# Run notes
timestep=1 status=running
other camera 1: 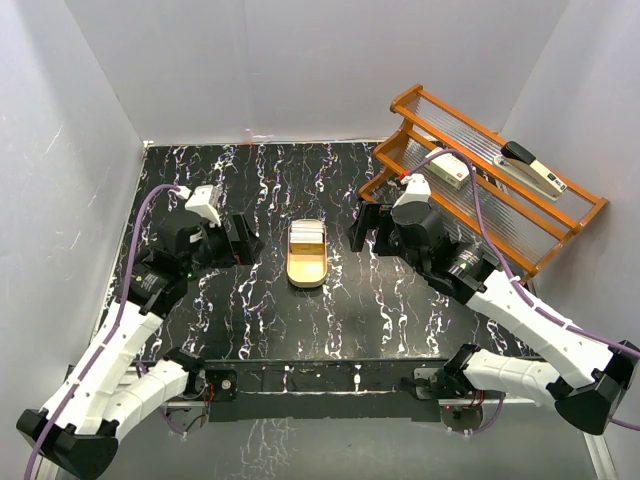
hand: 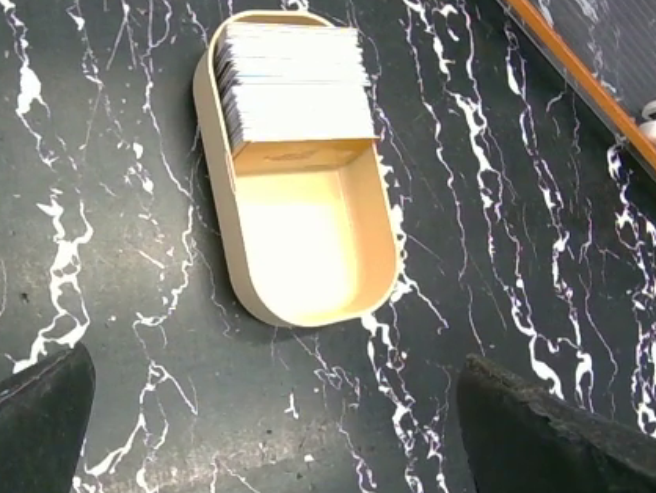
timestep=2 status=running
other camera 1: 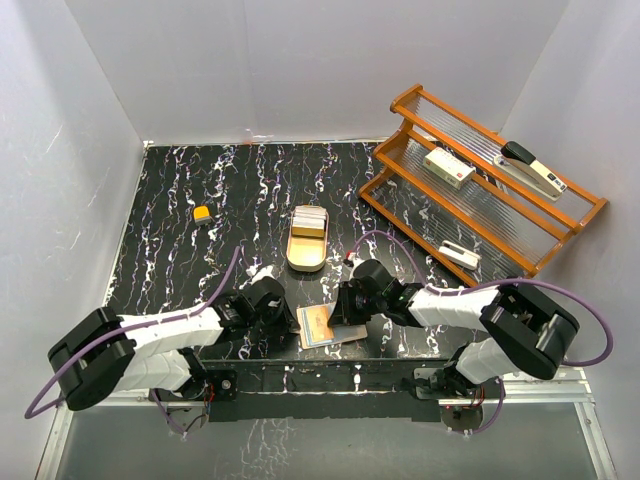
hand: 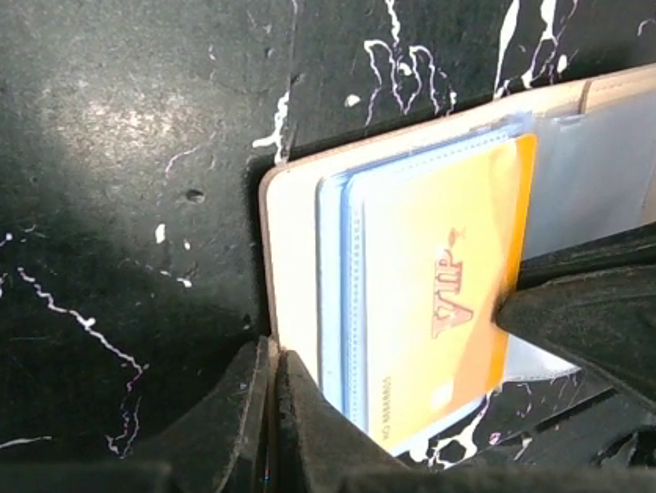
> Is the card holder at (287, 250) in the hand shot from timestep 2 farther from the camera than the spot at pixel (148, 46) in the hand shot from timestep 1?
nope
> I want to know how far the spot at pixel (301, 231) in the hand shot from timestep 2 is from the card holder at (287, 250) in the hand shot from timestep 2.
roughly 0.005 meters
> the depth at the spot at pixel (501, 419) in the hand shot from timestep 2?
roughly 0.240 meters
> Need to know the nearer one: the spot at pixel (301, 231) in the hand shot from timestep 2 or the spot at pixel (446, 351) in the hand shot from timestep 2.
the spot at pixel (301, 231) in the hand shot from timestep 2
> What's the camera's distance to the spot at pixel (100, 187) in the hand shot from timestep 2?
roughly 0.108 meters
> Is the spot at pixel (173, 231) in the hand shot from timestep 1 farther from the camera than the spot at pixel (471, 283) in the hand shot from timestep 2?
yep
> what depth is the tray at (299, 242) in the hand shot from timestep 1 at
roughly 0.399 meters
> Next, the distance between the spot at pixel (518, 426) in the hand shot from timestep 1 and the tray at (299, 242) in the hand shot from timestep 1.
roughly 0.295 meters
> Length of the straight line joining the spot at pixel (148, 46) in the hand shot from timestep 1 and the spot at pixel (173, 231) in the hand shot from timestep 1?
roughly 0.116 meters
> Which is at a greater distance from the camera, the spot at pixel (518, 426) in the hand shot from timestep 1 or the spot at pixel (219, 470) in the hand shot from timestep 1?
the spot at pixel (219, 470) in the hand shot from timestep 1
